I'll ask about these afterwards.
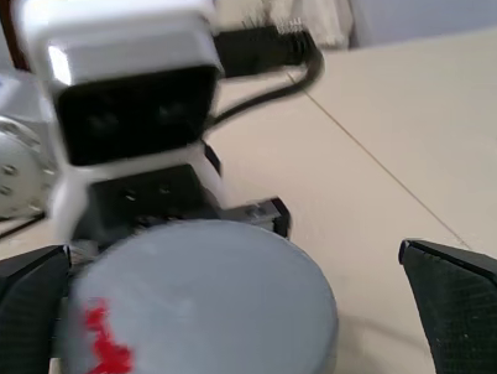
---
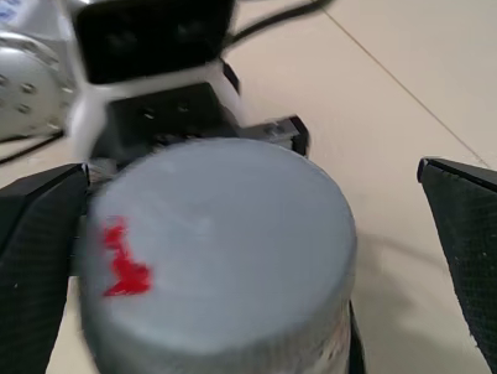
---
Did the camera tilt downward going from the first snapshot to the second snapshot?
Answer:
yes
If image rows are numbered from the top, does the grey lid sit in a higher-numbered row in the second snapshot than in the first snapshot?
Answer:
no
